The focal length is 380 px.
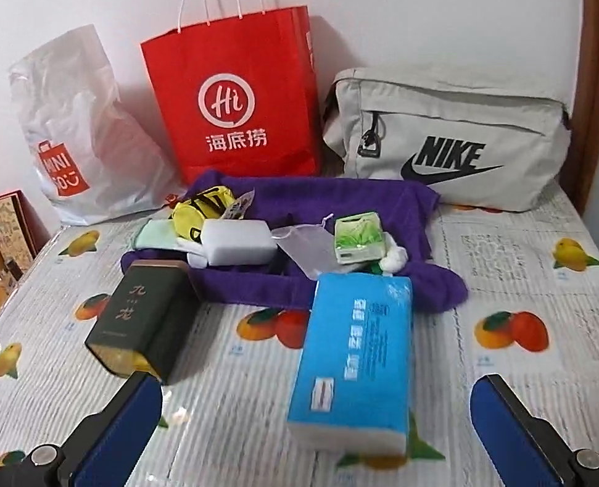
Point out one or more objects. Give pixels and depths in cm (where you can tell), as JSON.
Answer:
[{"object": "purple cloth", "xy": [352, 201], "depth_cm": 52.9}, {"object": "clear pouch", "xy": [309, 247]}, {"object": "green tissue pack", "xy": [358, 236], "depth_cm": 41.8}, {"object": "blue tissue pack", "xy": [352, 355], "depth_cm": 28.1}, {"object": "dark green box", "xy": [142, 318], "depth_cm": 33.8}]

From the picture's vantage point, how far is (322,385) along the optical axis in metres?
0.266

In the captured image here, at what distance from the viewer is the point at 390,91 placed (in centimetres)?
47.6

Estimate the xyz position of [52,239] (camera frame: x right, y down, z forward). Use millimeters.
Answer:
(-465, -14, 605)

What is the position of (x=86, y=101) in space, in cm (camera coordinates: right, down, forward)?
(-30.7, -20.8, 46.0)

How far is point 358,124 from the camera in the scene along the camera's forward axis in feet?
1.708

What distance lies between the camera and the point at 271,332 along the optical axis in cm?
38.5

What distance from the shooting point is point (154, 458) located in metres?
0.284

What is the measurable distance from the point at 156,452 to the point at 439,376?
269 mm

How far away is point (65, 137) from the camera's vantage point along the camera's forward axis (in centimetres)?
47.3

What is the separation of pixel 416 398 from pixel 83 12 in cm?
79.7

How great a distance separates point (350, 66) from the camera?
1.904ft

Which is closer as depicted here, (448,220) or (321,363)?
(321,363)

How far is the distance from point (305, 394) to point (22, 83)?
1.834 feet

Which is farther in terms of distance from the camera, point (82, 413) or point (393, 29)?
point (393, 29)

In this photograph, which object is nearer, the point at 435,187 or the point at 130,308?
the point at 130,308

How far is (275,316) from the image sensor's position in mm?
400

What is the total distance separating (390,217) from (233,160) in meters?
0.260
